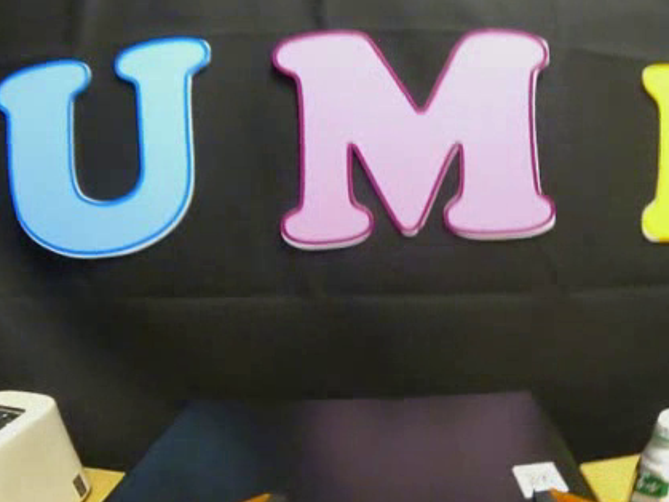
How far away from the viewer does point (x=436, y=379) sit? 26.9 inches.
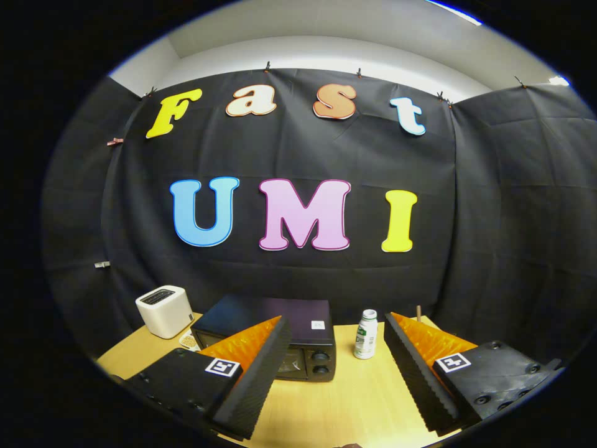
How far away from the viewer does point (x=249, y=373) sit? 2.6 inches.
